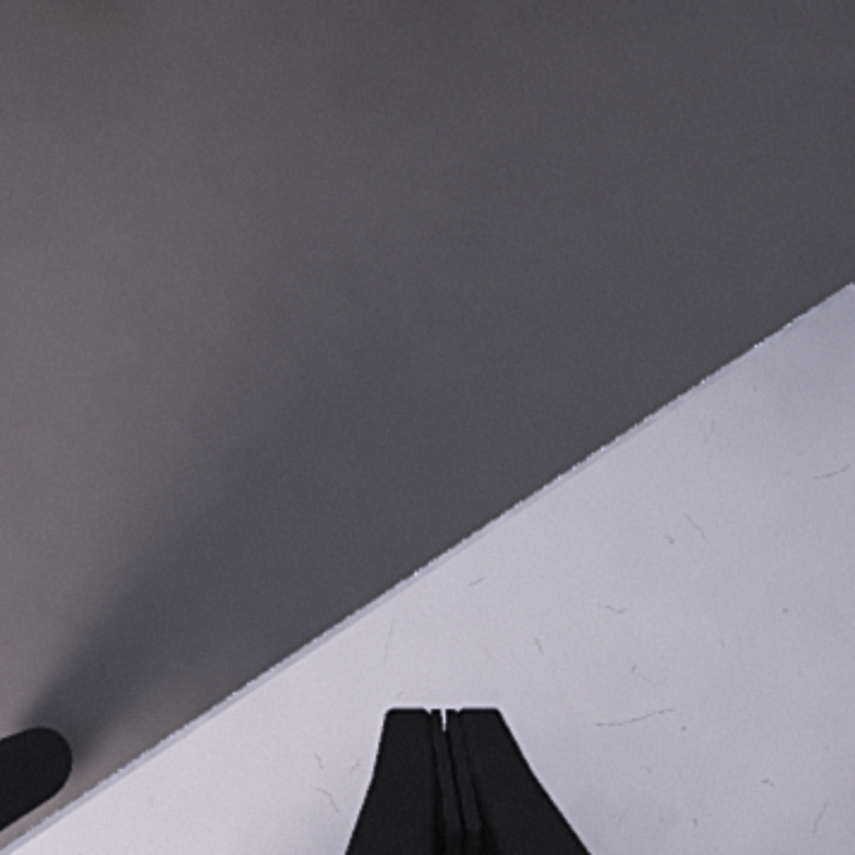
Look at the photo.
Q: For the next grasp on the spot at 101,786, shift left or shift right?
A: Left
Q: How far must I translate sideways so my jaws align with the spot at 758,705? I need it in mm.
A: 97mm to the right
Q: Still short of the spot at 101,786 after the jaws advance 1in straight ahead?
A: Yes
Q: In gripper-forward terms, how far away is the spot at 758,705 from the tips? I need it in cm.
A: 8.1cm
